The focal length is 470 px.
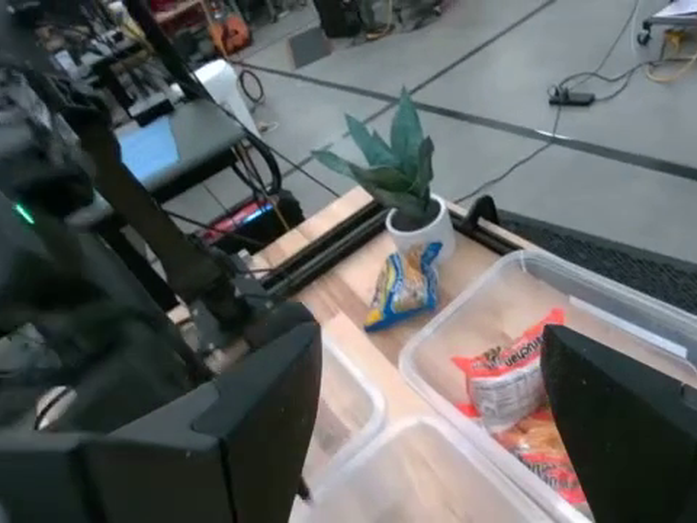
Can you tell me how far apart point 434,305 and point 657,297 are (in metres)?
0.495

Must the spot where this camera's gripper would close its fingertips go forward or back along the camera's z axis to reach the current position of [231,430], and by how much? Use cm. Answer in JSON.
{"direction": "back", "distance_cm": 4.5}

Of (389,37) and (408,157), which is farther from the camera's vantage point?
(389,37)

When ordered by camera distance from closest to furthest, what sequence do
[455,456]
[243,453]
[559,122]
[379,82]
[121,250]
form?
[243,453] → [455,456] → [121,250] → [559,122] → [379,82]

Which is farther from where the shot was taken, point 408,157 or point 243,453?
point 408,157

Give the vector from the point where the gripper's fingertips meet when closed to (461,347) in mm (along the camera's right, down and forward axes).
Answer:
(94, 68, 360)

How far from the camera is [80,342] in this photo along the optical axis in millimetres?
255

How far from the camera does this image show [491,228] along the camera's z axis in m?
0.741

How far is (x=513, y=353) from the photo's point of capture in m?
0.433

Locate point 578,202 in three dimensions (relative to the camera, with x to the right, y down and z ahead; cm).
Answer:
(110.5, -28.2, 217.0)

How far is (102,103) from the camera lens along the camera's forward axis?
0.496 m

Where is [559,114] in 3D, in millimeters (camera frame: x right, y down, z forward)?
(1308, -911, 2808)

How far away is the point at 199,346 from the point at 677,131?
256.4 centimetres

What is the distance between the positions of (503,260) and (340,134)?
334.1 cm

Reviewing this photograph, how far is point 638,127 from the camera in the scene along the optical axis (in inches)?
95.50

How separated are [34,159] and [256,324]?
498mm

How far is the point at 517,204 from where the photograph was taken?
7.667ft

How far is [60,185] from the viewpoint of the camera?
11.63 inches

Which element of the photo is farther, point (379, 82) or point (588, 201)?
point (379, 82)

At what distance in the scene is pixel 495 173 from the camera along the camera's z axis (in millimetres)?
2606

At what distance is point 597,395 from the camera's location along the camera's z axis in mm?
79

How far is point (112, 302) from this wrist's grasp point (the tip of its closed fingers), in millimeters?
207

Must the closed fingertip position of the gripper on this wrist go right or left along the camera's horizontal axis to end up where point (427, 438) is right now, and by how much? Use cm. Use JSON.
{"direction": "right", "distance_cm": 4.6}

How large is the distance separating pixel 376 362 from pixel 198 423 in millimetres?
604

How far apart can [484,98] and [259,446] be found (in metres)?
3.639

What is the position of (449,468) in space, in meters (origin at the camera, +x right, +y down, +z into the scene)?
(0.085, 0.173, 0.386)

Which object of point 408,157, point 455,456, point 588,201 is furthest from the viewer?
point 588,201
